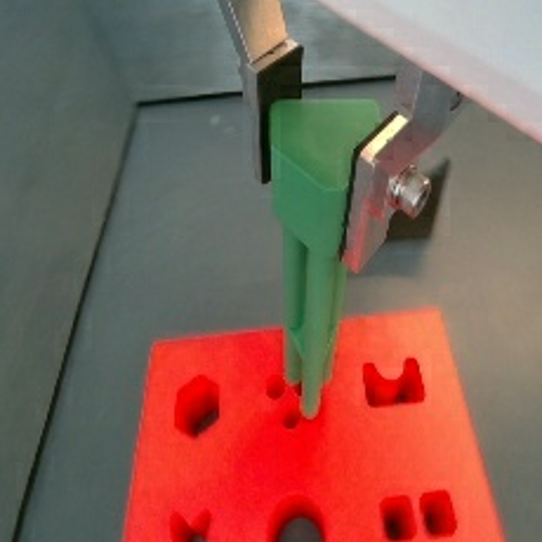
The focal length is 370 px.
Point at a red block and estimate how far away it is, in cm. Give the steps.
Pixel: (390, 472)
Opposite edges: (137, 443), (477, 443)
Apparent size = 477 − 137 = 340 px
Actual size ≈ 22.7 cm
Distance from the camera = focal length × actual size ÷ apparent size = 370 × 22.7 ÷ 340 = 24.7 cm
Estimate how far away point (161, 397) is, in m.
0.267
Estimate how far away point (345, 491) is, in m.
0.230
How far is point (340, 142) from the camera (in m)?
0.128
